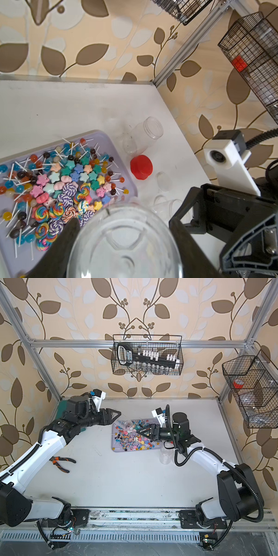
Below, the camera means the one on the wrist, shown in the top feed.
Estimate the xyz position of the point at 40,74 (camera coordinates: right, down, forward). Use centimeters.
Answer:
(-30.8, -18.5, 45.4)

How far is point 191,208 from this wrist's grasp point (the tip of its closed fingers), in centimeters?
19.4

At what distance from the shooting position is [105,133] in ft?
1.562

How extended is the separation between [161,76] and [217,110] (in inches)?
12.55

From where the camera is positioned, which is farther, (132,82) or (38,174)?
(132,82)

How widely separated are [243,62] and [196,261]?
0.623 meters

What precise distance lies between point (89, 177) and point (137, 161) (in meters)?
0.155

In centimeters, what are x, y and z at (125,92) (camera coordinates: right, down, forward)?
(-6.0, -18.6, 65.4)

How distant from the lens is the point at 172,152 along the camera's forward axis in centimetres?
65.4

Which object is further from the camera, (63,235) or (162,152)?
(162,152)

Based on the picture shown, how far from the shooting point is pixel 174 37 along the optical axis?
654 millimetres

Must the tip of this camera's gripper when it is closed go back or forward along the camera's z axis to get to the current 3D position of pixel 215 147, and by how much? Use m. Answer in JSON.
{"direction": "forward", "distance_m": 0.127}

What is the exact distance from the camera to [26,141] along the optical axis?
339 millimetres

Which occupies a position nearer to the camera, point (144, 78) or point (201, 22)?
point (201, 22)

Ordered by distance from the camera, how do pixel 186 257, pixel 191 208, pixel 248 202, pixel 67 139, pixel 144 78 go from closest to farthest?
1. pixel 186 257
2. pixel 248 202
3. pixel 191 208
4. pixel 67 139
5. pixel 144 78

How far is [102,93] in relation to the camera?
0.566 m

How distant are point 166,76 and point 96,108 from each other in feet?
1.583

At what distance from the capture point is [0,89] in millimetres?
354

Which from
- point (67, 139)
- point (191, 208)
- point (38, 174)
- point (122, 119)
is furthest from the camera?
point (122, 119)

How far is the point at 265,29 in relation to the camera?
1.619 ft

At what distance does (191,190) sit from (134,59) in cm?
54.5

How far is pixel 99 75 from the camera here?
60.4 centimetres

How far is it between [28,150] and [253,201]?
418 mm

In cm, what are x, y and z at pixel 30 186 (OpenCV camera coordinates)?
(-22.2, 9.2, 29.7)

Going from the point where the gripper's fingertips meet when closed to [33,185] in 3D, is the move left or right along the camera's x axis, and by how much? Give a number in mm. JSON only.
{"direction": "left", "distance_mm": 214}

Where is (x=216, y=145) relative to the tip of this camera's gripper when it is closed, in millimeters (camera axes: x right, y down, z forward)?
(113, -41, 129)

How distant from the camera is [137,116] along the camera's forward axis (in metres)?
0.625
